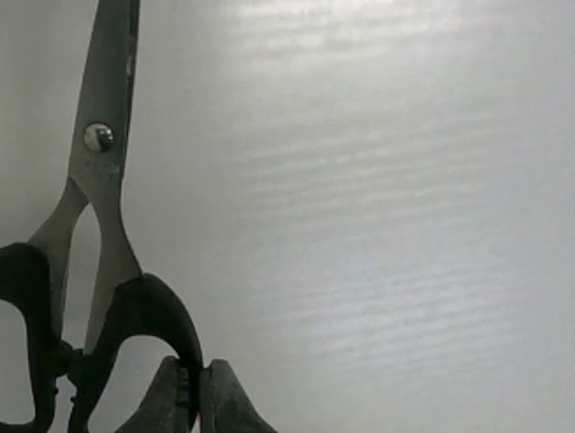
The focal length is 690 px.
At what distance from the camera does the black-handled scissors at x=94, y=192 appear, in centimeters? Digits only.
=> 16.3
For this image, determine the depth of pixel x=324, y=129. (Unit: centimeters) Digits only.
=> 17.9
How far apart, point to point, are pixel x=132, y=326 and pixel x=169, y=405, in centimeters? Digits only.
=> 3.4
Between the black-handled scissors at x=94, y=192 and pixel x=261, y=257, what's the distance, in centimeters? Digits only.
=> 4.8
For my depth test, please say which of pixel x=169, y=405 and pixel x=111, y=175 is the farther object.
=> pixel x=111, y=175
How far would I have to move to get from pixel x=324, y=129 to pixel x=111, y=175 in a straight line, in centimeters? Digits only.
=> 5.5
